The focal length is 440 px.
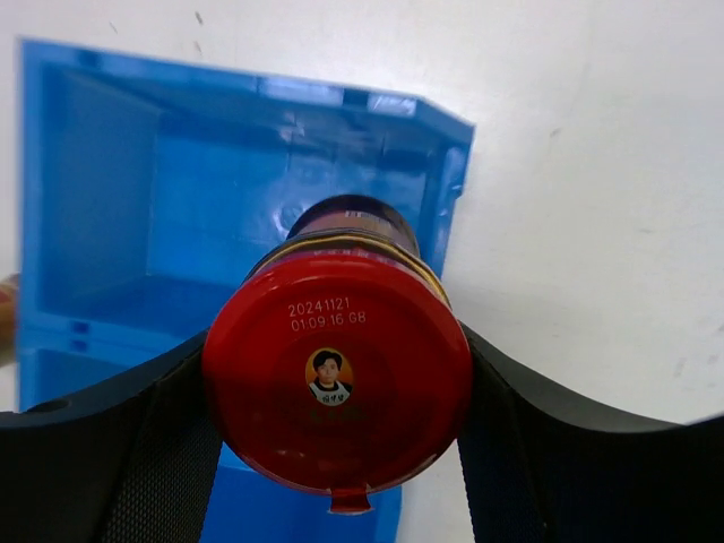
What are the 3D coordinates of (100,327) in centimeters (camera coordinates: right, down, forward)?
(-14.7, 2.8, 24.6)

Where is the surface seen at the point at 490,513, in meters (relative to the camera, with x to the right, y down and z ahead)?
(0.028, 0.052, 0.097)

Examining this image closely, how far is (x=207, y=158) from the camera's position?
1.098ft

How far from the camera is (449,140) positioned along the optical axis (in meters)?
0.26

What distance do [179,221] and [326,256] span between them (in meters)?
0.28

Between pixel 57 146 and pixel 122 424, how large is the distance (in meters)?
0.23

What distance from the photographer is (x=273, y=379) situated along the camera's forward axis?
4.16 inches

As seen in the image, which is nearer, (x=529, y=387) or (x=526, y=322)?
(x=529, y=387)

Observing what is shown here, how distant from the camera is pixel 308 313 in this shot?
0.10 m

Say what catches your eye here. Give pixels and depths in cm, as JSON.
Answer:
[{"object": "dark brown red-capped bottle", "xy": [337, 384], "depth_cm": 10.5}]

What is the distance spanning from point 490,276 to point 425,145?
0.11 metres

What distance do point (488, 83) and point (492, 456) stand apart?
288mm

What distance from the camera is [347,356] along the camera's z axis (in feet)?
0.34

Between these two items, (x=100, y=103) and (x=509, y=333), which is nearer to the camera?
(x=100, y=103)

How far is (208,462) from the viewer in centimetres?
11.7

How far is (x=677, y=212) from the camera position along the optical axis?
320mm

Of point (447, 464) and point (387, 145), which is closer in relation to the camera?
point (387, 145)

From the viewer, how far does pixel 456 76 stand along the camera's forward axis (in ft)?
1.03
